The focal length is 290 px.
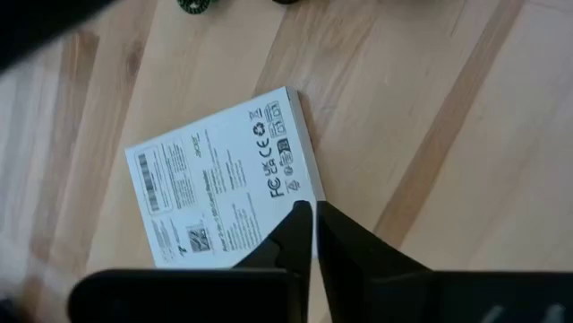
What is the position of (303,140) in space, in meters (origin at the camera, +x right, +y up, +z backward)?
(0.007, 0.012, -0.144)

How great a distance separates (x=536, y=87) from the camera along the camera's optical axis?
0.115m

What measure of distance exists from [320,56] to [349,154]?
53 mm

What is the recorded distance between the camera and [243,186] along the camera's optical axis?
15.5 centimetres

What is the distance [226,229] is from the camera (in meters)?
0.163

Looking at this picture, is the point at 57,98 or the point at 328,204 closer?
the point at 328,204

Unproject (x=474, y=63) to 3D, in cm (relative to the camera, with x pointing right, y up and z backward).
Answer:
(7.9, 4.3, -12.3)

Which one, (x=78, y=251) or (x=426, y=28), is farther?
(x=78, y=251)

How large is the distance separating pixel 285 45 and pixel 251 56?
21 mm

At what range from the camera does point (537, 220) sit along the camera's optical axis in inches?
4.73

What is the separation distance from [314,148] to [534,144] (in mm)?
95

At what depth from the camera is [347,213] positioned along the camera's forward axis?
152 millimetres

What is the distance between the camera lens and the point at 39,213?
10.47 inches

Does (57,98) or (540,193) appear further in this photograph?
(57,98)

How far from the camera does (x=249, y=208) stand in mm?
156

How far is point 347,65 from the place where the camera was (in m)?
0.143

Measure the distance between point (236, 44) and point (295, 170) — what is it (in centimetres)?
8.2

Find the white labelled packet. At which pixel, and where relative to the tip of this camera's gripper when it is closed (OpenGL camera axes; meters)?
[220,185], offset (-0.048, 0.007, -0.052)
